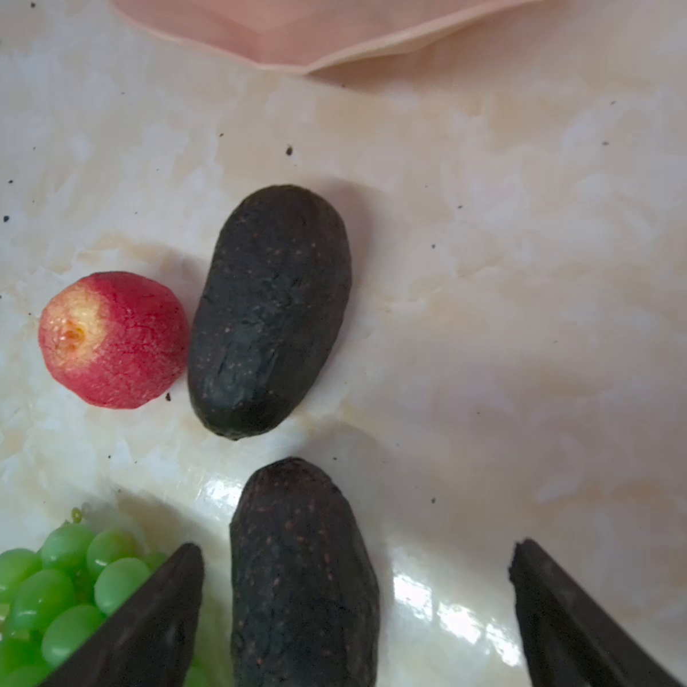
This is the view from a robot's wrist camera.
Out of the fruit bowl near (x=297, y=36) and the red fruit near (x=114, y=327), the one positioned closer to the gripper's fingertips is the red fruit.
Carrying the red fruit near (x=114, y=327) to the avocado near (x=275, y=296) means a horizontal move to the right in the frame.
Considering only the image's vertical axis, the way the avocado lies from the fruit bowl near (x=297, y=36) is down.
